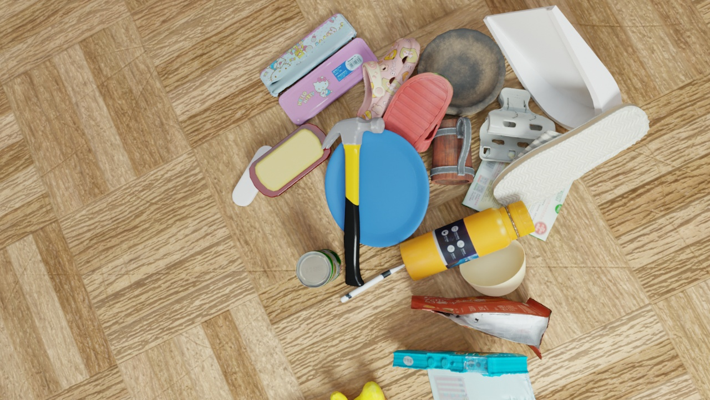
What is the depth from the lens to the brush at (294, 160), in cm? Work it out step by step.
Edges: (255, 186), (324, 133)
Physical size parallel to the image plane ≈ 17.3 cm
Apparent size = √((324 - 255)² + (186 - 133)²) = 87 px
Focal length ≈ 510 px
Depth = focal length · physical size / apparent size = 510 · 17.3 / 87 = 101.4 cm
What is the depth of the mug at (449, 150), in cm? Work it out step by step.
Edges: (448, 118), (453, 184)
Physical size parallel to the image plane ≈ 12.4 cm
Apparent size = √((453 - 448)² + (184 - 118)²) = 66 px
Depth = focal length · physical size / apparent size = 510 · 12.4 / 66 = 95.8 cm
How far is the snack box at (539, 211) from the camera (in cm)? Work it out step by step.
Edges: (474, 178), (557, 215)
Physical size parallel to the image plane ≈ 17.2 cm
Apparent size = √((557 - 474)² + (215 - 178)²) = 91 px
Depth = focal length · physical size / apparent size = 510 · 17.2 / 91 = 96.4 cm
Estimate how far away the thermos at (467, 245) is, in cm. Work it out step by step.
Edges: (403, 263), (530, 215)
Physical size parallel to the image plane ≈ 24.6 cm
Apparent size = √((530 - 403)² + (263 - 215)²) = 136 px
Depth = focal length · physical size / apparent size = 510 · 24.6 / 136 = 92.2 cm
